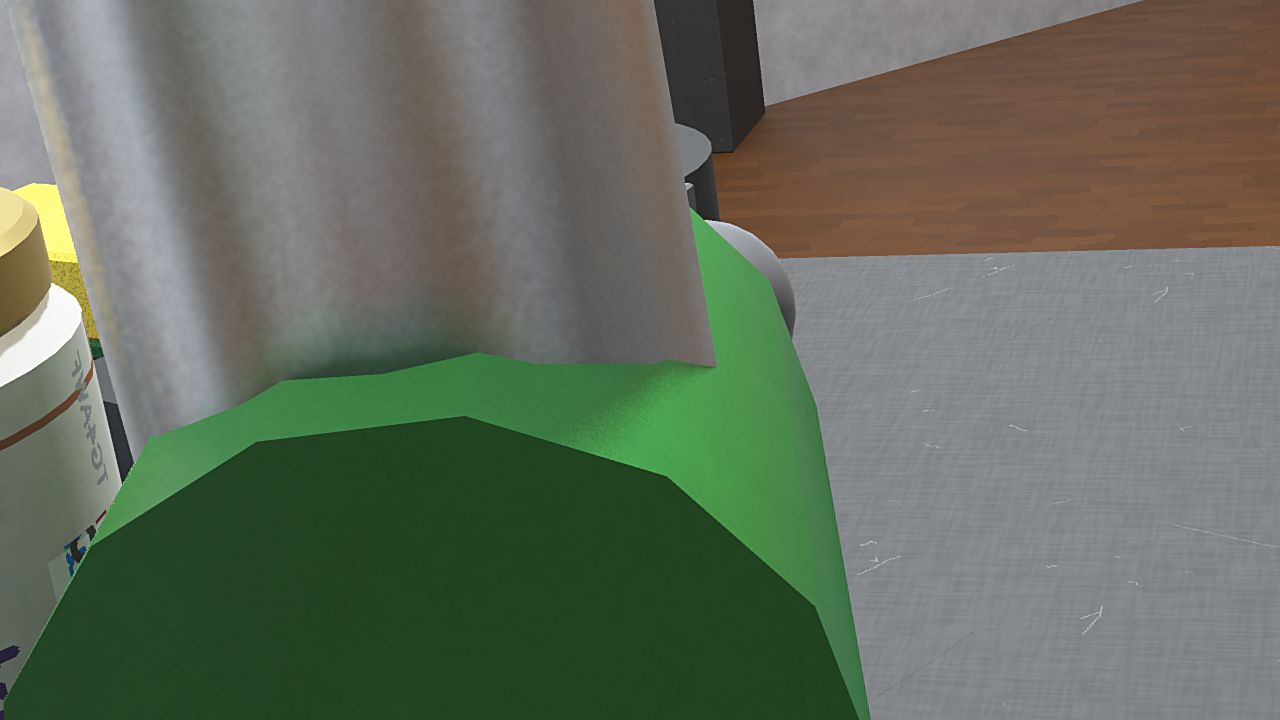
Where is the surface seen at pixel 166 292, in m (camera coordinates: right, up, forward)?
(-0.054, 0.008, 0.252)

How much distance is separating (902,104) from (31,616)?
3356mm

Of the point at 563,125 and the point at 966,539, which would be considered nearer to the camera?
the point at 563,125

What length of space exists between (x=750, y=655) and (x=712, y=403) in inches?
1.47

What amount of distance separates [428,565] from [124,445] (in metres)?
0.31

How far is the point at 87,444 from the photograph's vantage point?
1.217ft

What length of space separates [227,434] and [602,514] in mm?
43

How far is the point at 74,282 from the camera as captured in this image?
0.69m

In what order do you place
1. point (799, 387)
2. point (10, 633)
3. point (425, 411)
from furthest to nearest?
point (10, 633) → point (799, 387) → point (425, 411)

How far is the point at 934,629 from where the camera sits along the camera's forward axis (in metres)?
0.47

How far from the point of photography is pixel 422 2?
0.24m

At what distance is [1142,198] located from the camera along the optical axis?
3.04 meters

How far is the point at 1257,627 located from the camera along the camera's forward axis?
1.479 ft

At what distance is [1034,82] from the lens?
144.26 inches

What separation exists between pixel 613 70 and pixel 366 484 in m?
0.06

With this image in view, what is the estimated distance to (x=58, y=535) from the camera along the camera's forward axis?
1.189 ft

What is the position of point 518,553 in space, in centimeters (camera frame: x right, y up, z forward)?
(-1.3, -2.1, 23.8)

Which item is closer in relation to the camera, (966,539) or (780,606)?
(780,606)

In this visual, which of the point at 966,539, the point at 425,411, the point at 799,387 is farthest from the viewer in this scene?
the point at 966,539

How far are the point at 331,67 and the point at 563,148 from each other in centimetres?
2.9

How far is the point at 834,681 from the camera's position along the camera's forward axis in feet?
0.80

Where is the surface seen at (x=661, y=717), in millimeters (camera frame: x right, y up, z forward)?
(2, -40, 245)

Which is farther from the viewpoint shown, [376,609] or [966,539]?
[966,539]
